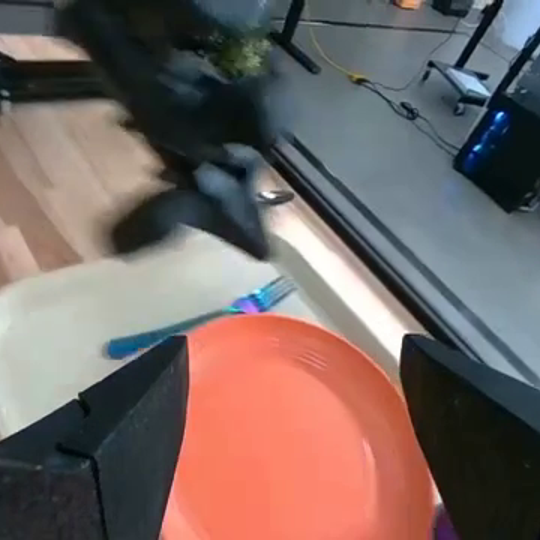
How far should the end effector advance along its axis to be level with the fork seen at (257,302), in inches? Just the number.
Answer:
15.9
How big a vertical shift, in the gripper's frame, aims the gripper at the plate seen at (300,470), in inches? Just the number. Positive means down.
Answer:
10.1
Need to know: does aligning with the plate require a leftward move of the jaws? True or false?
Answer:
false
Please report the left/right offset of the fork from the gripper. Answer in inches. Just the number. Count right as positive.
Answer:
-0.3
Tell me whether the jaws would still fall short of the plate once pushed 5 inches along their axis. True or false?
Answer:
true
